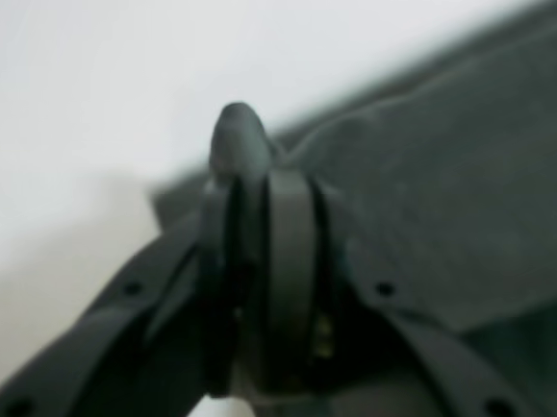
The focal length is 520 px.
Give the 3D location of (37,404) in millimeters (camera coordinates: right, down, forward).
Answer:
(-29, 23, 60)

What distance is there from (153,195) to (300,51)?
6.8 cm

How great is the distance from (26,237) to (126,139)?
0.198ft

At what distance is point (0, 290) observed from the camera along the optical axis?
0.208m

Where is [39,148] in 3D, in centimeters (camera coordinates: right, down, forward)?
(-9.0, -2.2, 19.5)

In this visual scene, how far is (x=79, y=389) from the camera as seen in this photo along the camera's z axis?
62 millimetres

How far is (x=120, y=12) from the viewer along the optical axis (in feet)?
0.590

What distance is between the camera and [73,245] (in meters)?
0.193

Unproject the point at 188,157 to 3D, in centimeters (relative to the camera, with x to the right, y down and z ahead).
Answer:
(-3.0, -1.7, 17.4)

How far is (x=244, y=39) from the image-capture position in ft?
0.540

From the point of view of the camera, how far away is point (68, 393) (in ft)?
0.202

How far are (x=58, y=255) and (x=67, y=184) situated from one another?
0.090 ft

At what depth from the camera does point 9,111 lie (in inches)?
7.86

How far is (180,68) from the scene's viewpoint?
0.173 m

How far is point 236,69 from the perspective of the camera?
16.7cm
